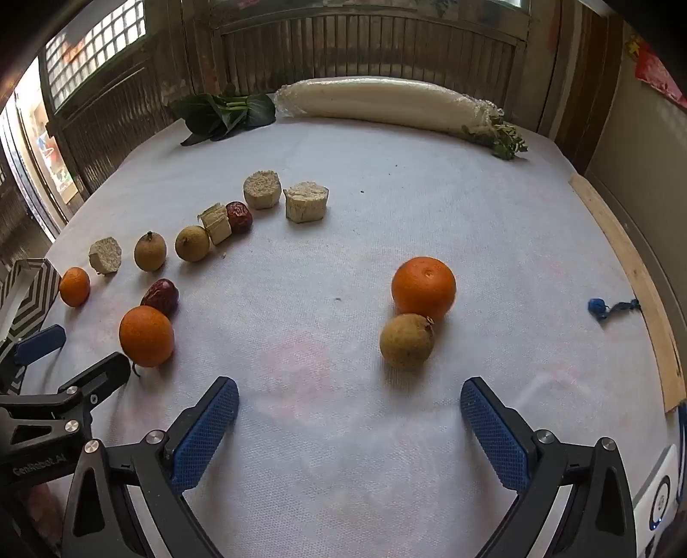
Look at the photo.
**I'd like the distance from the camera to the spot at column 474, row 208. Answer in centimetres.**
approx. 18.6 cm

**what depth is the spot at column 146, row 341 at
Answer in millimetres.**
approx. 99 mm

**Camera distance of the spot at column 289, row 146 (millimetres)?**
approx. 253 mm

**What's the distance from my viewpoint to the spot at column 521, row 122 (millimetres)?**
approx. 377 mm

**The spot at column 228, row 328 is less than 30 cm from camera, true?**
yep

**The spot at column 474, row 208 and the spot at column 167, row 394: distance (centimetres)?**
approx. 24.4 cm

